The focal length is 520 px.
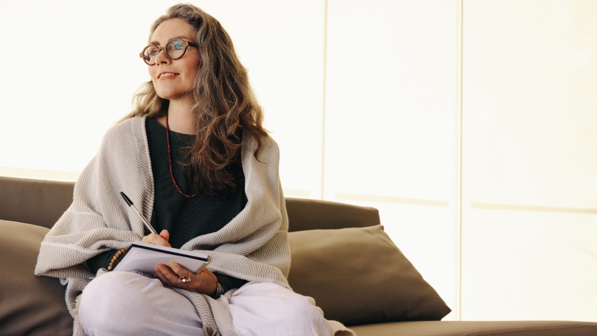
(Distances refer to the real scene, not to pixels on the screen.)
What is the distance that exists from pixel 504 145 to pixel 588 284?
1090 millimetres

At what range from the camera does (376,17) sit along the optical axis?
3441 millimetres

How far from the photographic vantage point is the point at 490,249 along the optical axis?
11.7ft

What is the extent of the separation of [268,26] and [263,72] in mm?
275

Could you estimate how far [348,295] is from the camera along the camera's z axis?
5.35 feet

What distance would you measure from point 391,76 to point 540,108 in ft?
3.54

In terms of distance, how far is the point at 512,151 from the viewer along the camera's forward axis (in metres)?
3.59

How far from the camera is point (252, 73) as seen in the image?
2967 mm

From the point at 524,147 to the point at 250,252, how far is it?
2798 mm

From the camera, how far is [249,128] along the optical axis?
154 centimetres

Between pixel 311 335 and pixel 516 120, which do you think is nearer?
pixel 311 335

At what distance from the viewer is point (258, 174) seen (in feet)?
4.74

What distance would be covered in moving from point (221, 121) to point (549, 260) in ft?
9.64

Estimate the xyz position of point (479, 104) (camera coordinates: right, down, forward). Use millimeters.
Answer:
(1245, -437, 3572)

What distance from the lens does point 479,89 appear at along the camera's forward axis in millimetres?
3578

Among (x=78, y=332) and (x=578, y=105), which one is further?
(x=578, y=105)

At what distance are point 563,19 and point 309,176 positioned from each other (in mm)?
2132

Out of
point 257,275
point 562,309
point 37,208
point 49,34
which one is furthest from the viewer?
point 562,309

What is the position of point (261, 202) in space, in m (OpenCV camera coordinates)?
(-0.10, 0.09, 1.39)

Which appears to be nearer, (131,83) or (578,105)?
(131,83)

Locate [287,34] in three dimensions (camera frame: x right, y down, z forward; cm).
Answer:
(-7, -79, 307)

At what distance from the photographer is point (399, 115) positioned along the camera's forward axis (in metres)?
3.47

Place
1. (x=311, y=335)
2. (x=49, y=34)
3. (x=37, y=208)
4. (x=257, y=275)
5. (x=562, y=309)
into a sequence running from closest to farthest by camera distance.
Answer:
(x=311, y=335), (x=257, y=275), (x=37, y=208), (x=49, y=34), (x=562, y=309)
